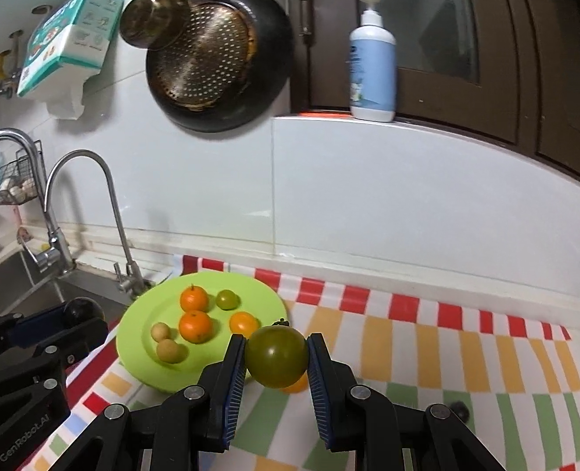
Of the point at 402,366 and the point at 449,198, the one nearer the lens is the point at 402,366.
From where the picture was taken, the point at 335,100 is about 14.1 inches away.
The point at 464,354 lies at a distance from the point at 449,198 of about 7.9 inches.
